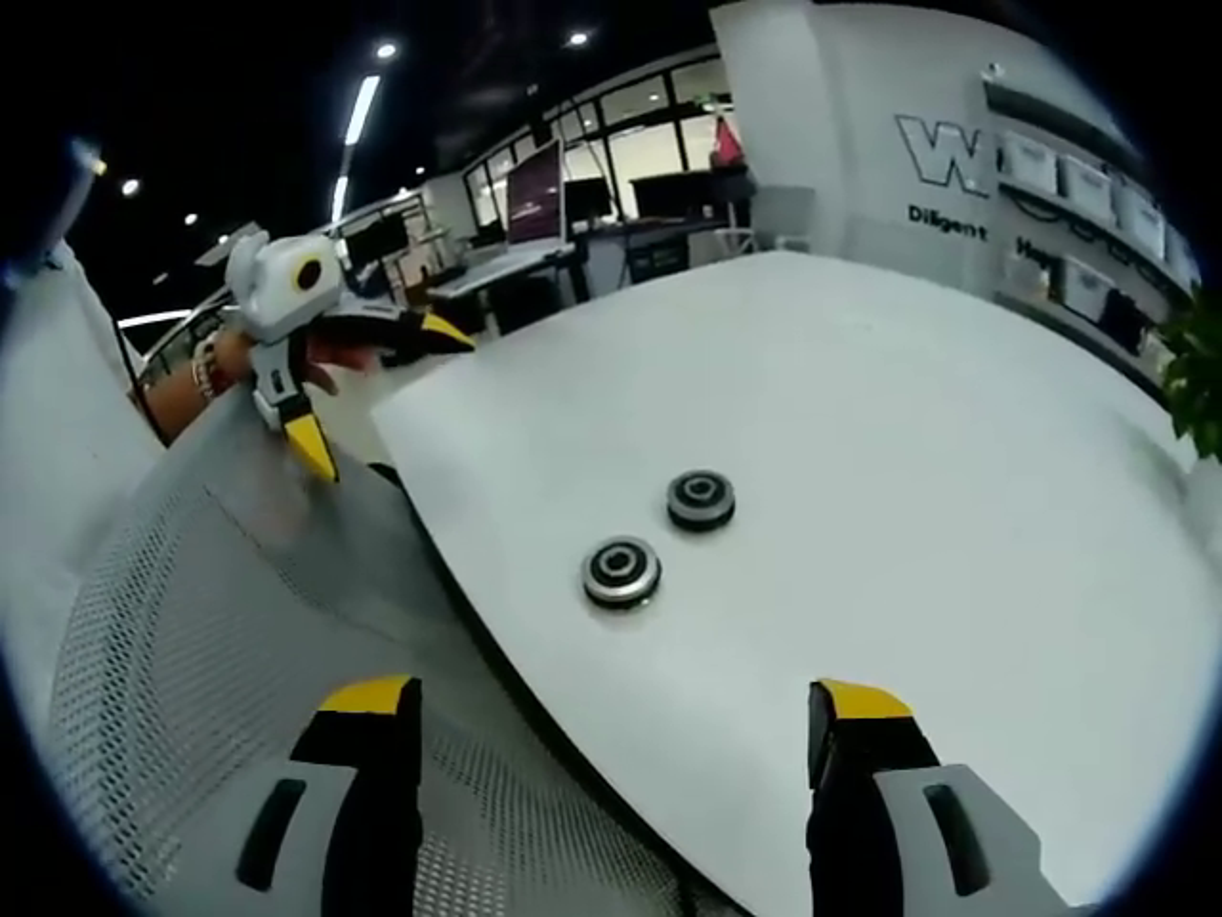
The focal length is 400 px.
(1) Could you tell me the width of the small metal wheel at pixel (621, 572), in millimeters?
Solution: 41 mm.
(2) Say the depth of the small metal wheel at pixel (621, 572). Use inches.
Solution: 8.2 in.
